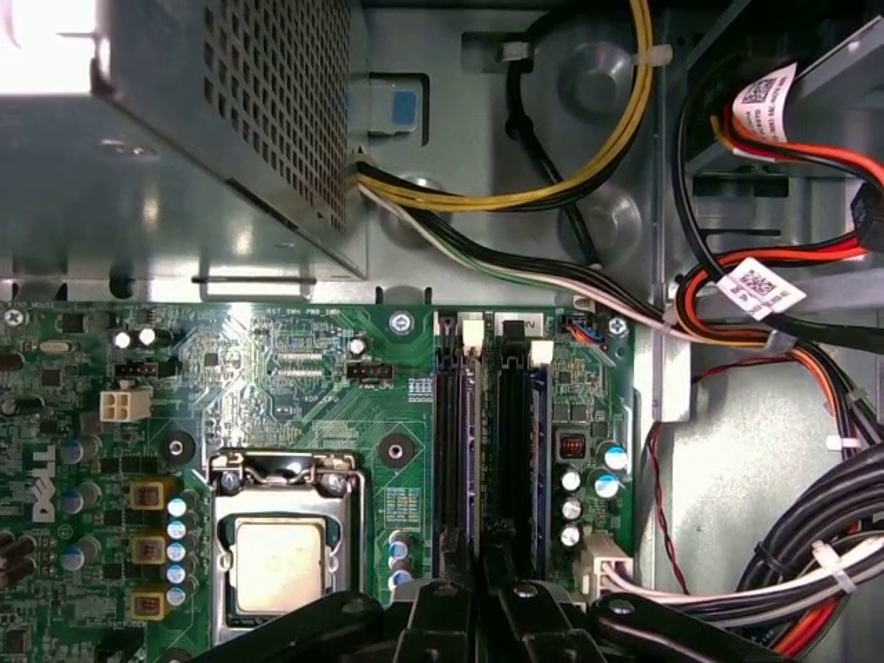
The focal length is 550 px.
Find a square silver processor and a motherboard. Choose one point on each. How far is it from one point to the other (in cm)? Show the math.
Square silver processor: at (278, 569), depth ~ 18.0 cm
Motherboard: at (216, 466), depth ~ 18.3 cm
Offset in the image plane ~ 4.0 cm
Depth offset = 18.3 - 18.0 = 0.3 cm
Total distance = sqrt(offset in the image plane**2 + depth offset**2) = sqrt(4.0**2 + 0.3**2) = 4.0 cm
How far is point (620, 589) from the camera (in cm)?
15.7
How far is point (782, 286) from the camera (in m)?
0.108
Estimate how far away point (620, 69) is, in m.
0.194
